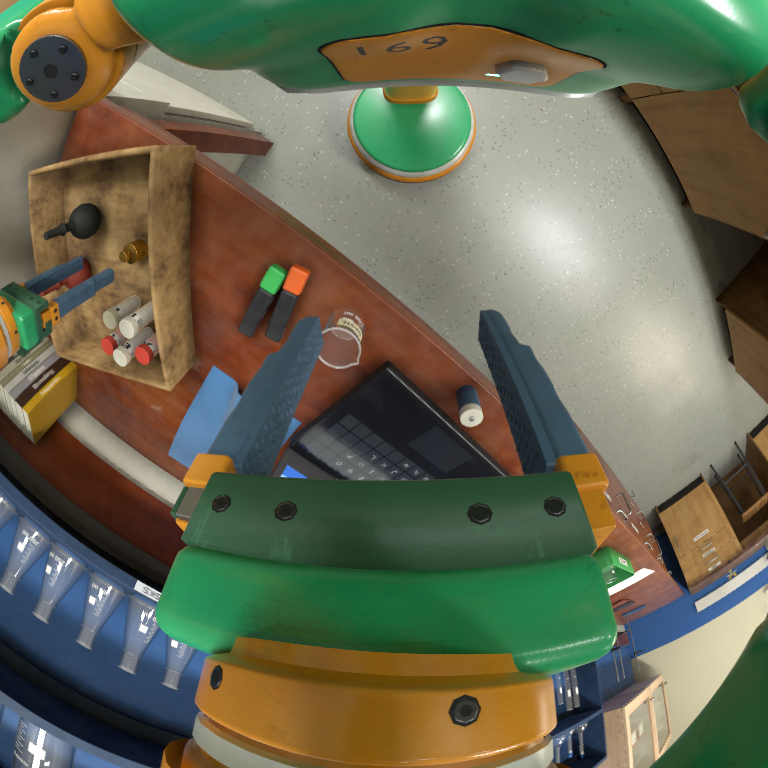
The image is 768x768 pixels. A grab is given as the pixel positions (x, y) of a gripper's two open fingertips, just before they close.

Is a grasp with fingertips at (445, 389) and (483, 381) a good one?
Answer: No

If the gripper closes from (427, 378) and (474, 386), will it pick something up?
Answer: No

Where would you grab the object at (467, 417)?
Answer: [[450, 409], [486, 401]]

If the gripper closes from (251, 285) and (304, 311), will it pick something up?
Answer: Yes

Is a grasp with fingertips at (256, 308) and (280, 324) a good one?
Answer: No

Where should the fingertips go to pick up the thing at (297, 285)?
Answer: [[251, 288], [300, 315]]

